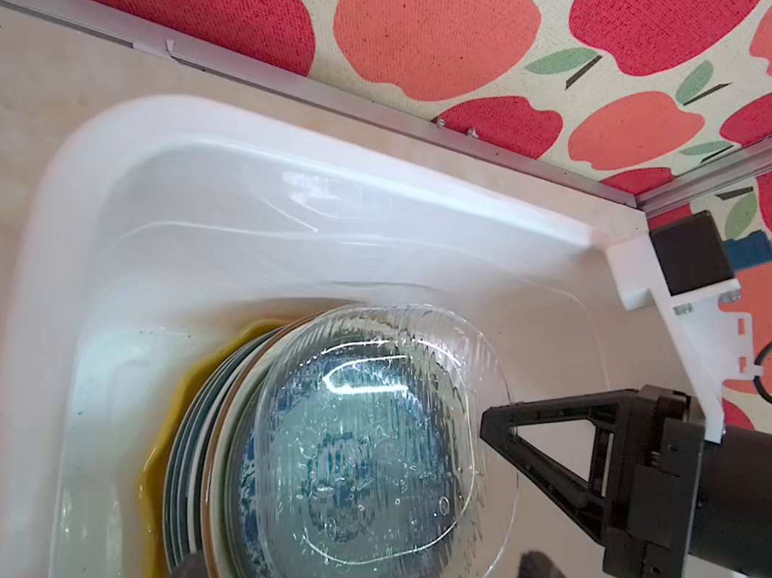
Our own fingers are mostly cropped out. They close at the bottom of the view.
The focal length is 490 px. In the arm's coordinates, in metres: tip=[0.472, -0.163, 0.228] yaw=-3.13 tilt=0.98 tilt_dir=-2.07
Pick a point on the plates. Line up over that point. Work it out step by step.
Plates: pixel (190, 470)
Spot straight below the gripper: (149, 520)
Gap right in the image ≈ 0.011 m
Gap up in the image ≈ 0.021 m
Image right, in the arm's axes = (cos(yaw), sin(yaw)) = (cos(-3.13), sin(-3.13)) = (-1.000, -0.012)
Image up, in the arm's axes = (-sin(yaw), cos(yaw)) = (0.012, -1.000)
Move = gap right · image right + gap up · image up = 0.011 · (-1.000, -0.012) + 0.021 · (0.012, -1.000) = (-0.011, -0.021) m
Target = tip + move = (0.472, -0.163) + (-0.011, -0.021) = (0.461, -0.184) m
Distance to move = √((-0.011)² + (-0.021)²) = 0.024 m
Lined up already (within 0.02 m)? 0.024 ≥ 0.02, so no
